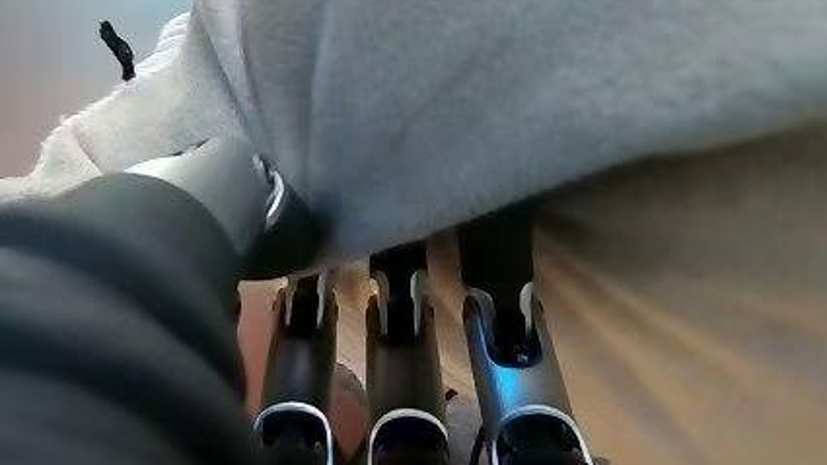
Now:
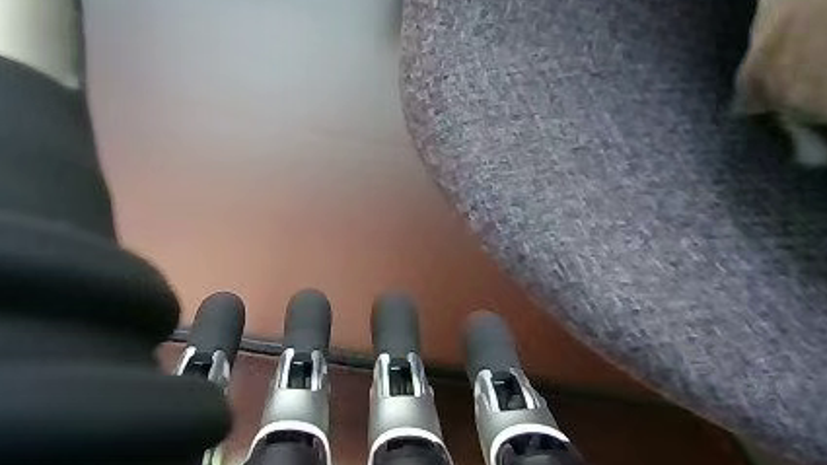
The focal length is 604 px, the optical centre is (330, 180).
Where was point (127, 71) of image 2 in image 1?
out of view
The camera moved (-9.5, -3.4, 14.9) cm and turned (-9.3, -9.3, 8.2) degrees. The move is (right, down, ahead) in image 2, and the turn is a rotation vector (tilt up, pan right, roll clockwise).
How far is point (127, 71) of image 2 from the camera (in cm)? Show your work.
In image 1: out of view, so can't triangulate
Depth by eye ≈ 86.6 cm
